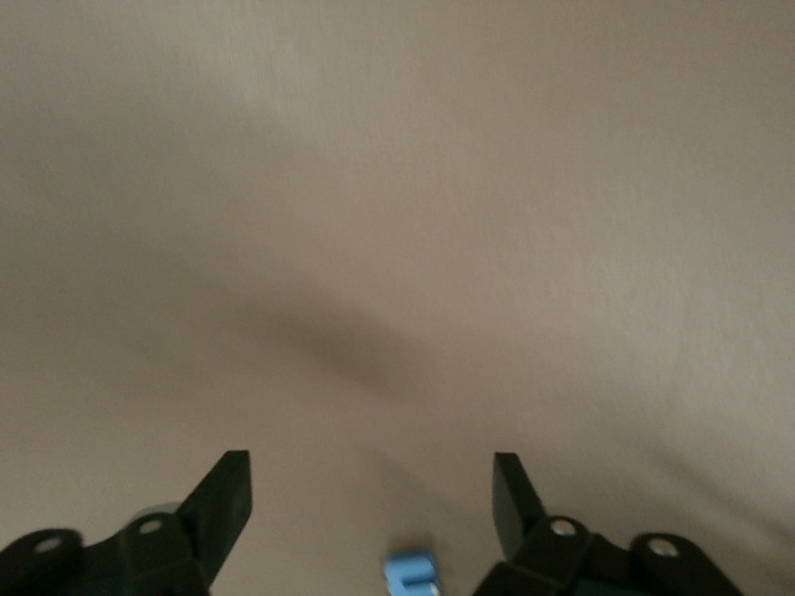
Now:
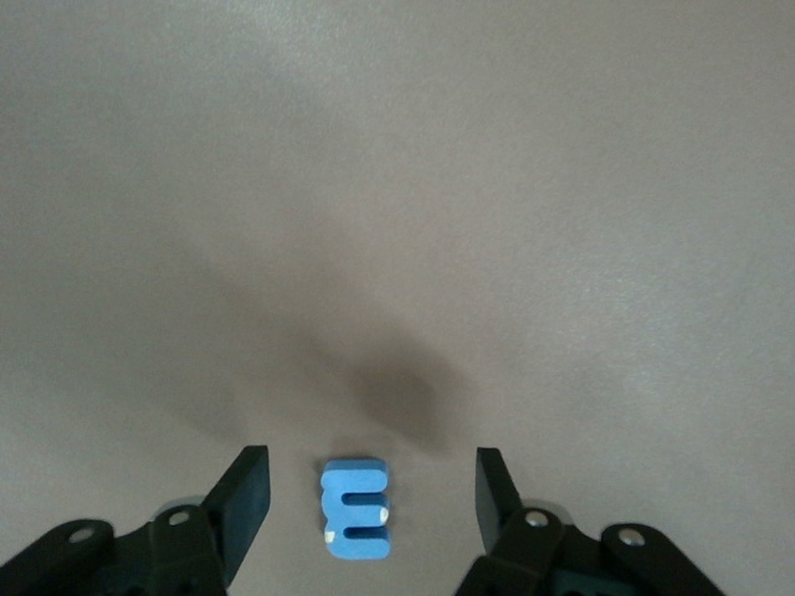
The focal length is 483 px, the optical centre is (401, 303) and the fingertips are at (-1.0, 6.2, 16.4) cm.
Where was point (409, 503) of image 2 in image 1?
[453, 578]
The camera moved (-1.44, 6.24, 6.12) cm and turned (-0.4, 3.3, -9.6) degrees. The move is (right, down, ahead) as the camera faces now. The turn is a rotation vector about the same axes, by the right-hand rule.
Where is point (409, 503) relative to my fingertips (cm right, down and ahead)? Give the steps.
Same point in image 1: (453, 578)
Lens distortion: small
Corrected for the turn = (453, 578) rotated by (0.4, -3.3, 9.6) degrees = (379, 576)
Parallax in y = 576 - 503 = 73 px
Pixels from centre = 576 - 303 = 273 px
Depth = (focal length · move down - pixels from centre · move ahead) / parallax = (483 · 6.24 - 273 · 6.12) / 73 = (3013.92 - 1670.76) / 73 = 1343.16 / 73 = 18.4 cm
Right of the camera = (x - centre x) · depth / focal length = (409 - 401) · 18.4 / 483 = 0.3 cm
Down from the camera = (y - centre y) · depth / focal length = (503 - 303) · 18.4 / 483 = 7.6 cm
From the fingertips = (right, down, depth) - fingertips = (0.3, 7.6, 18.4) - (-1.0, 6.2, 16.4) = (1.3, 1.4, 2.0) cm
Between the fingers? no
